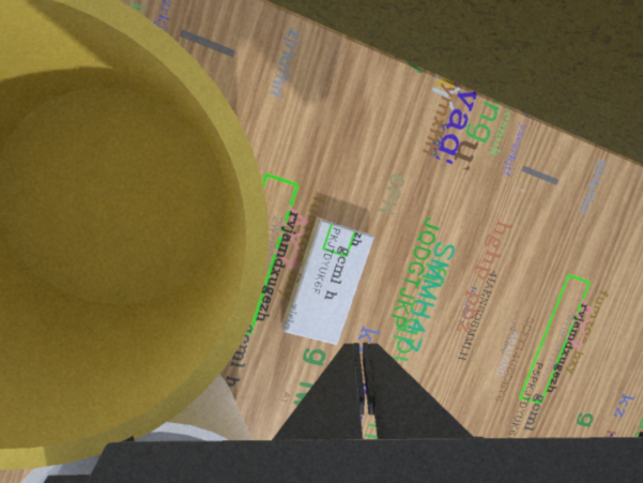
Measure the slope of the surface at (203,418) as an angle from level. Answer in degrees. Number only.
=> 81
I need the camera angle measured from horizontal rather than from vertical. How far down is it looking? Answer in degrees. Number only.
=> 75
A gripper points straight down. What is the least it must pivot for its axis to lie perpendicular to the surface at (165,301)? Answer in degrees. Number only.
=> 87
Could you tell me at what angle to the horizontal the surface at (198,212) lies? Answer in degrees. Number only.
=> 0
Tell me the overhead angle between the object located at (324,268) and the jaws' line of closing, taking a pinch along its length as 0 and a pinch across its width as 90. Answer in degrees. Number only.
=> 70
